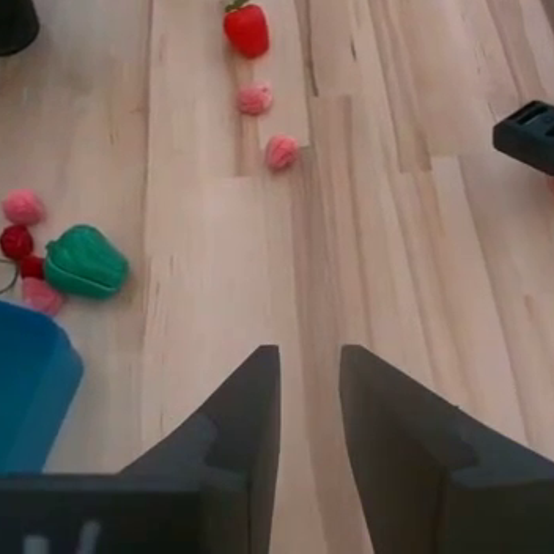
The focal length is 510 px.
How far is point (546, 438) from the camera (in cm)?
33.8
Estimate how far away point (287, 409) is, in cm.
34.7
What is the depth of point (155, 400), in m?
0.35
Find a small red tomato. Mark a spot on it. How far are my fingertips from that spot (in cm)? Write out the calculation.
Where the fingertips would meet: pixel (317, 359), depth ≈ 10.9 cm
Small red tomato: pixel (246, 27), depth ≈ 44.0 cm
Forward = object depth − fingertip depth = 44.0 − 10.9 = 33.1 cm
Right of the fingertips ≈ -2.9 cm
Down from the fingertips ≈ -23.1 cm
Total distance = √(forward² + right² + down²) = √(33.1² + (-2.9)² + (-23.1)²) = 40.5 cm
